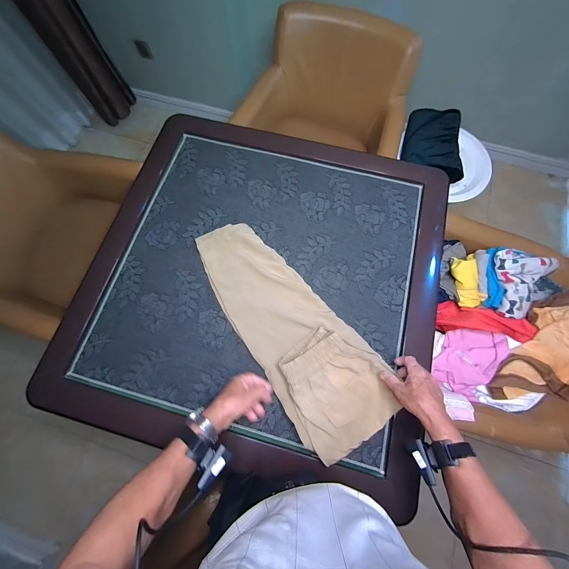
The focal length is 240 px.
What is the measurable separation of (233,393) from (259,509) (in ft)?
0.608

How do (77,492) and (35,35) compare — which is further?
(35,35)

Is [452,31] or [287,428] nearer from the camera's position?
[287,428]

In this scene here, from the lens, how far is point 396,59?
90.8 centimetres

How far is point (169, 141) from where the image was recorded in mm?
817

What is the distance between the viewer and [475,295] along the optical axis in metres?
0.808

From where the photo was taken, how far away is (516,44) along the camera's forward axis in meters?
1.264

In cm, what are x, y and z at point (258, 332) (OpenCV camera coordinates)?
(-6.5, 12.0, 60.8)

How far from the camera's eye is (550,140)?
56.71 inches

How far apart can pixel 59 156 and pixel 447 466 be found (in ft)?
5.362

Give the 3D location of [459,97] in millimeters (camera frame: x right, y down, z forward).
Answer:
(1108, -1189, 1535)

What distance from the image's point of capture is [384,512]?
13.91 inches

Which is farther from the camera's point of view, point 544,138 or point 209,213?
point 544,138

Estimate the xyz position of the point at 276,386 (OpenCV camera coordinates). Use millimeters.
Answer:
(-20, 241, 569)

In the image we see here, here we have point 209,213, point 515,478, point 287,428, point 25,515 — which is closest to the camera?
point 287,428

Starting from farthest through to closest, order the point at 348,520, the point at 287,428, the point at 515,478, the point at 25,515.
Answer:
the point at 515,478, the point at 25,515, the point at 287,428, the point at 348,520

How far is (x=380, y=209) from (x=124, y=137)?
2.099 m

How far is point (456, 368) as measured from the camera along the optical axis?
77.5 centimetres

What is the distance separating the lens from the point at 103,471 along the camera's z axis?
1175 millimetres

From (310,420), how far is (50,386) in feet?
2.149

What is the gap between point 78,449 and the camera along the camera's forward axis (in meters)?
1.114

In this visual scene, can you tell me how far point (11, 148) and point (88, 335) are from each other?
2.951ft

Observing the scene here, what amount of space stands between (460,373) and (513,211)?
142.7cm
